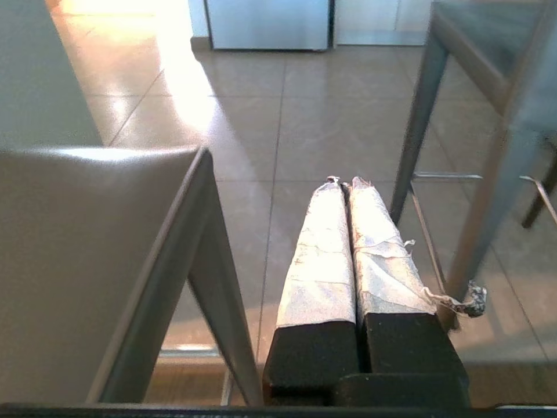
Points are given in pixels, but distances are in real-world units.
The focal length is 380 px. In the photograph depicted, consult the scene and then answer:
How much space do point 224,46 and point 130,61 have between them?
18.63 inches

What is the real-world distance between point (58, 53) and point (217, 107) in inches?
27.11

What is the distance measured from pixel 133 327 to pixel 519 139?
43.3 centimetres

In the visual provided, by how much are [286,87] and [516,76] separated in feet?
4.518

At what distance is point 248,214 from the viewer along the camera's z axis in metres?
1.082

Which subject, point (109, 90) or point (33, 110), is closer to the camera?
point (33, 110)

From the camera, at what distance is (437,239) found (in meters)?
0.983

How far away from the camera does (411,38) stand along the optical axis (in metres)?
2.025

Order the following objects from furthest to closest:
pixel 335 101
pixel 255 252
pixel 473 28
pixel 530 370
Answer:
pixel 335 101 > pixel 255 252 > pixel 530 370 > pixel 473 28

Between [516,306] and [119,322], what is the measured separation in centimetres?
89.6

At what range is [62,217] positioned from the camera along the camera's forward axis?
250 millimetres

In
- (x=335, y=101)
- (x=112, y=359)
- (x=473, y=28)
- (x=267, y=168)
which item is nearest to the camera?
(x=112, y=359)

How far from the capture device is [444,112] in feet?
4.901

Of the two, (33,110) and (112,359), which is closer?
(112,359)

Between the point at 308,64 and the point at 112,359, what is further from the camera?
the point at 308,64

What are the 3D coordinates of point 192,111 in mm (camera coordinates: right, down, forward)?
(-337, -389, 1542)

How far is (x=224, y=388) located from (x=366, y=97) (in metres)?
1.304

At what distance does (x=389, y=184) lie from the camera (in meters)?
1.163

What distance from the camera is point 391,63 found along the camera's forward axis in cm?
186.0

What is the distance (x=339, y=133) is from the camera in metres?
1.392

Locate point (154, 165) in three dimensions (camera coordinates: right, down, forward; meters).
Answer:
(-0.093, -0.033, 0.294)

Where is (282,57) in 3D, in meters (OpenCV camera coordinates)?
(0.025, -0.781, 1.953)

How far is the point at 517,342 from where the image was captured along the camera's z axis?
2.461 ft
